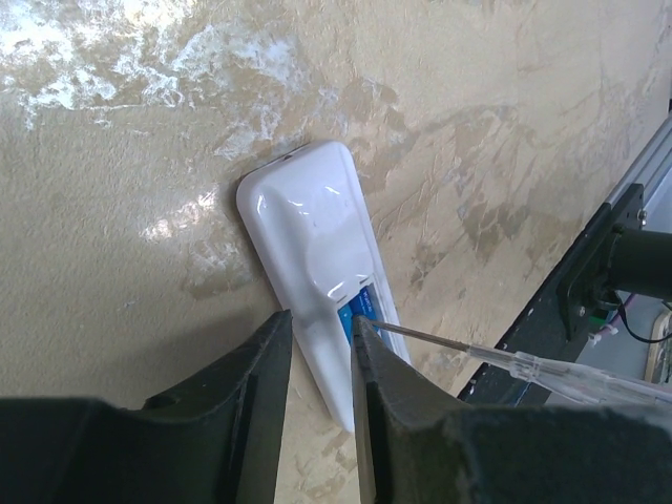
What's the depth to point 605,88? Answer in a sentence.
The distance between the lens and point 605,88 is 35.8 centimeters.
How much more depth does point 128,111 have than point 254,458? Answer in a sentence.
Point 128,111 is farther from the camera than point 254,458 by 3.4 centimeters.
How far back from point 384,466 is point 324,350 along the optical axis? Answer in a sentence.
The range offset of point 324,350 beyond point 384,466 is 10.9 centimeters.
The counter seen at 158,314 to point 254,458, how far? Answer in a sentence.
Between the counter seen at 158,314 and point 254,458, the distance is 7.0 centimeters.
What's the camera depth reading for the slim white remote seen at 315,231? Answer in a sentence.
Seen from the camera, the slim white remote seen at 315,231 lies at a depth of 14.8 centimeters.
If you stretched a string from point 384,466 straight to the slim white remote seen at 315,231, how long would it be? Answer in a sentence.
The 3D distance between point 384,466 and the slim white remote seen at 315,231 comes to 10.2 centimeters.
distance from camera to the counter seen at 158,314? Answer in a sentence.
The z-distance from the camera to the counter seen at 158,314 is 13.5 centimeters.
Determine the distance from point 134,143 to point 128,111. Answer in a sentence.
A straight line from point 134,143 to point 128,111 would be 0.9 centimeters long.
